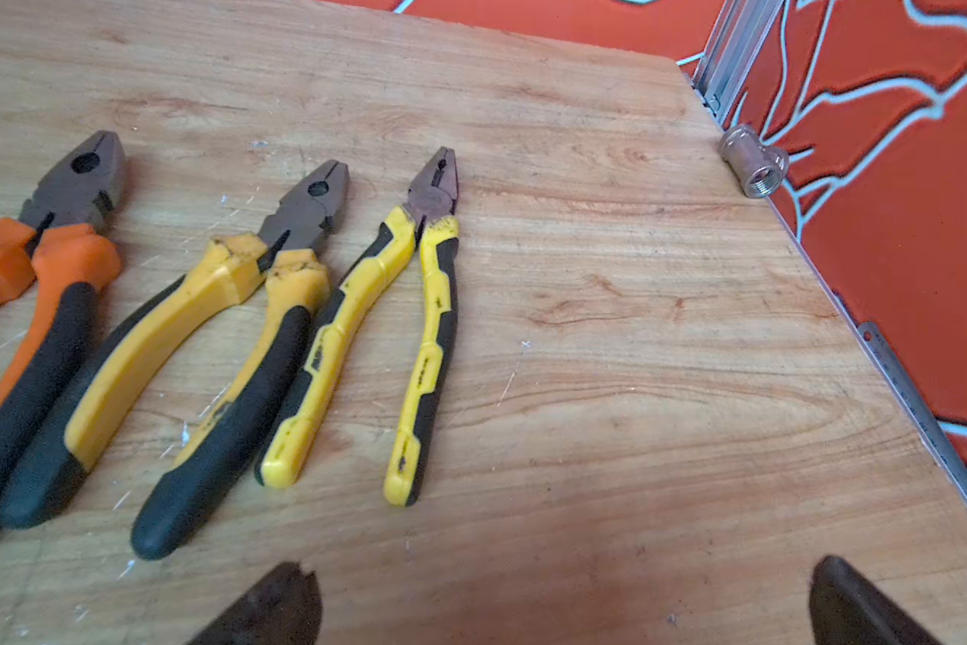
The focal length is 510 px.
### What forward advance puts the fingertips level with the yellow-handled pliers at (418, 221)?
16.5cm in the pointing direction.

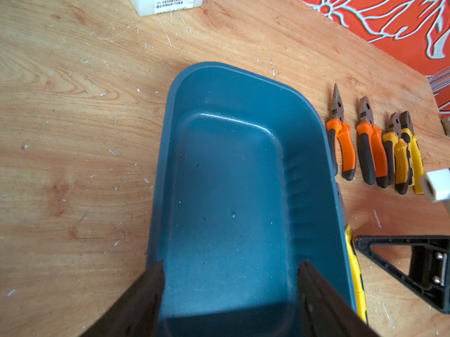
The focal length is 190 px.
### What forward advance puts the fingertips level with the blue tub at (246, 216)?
9.7cm in the pointing direction.

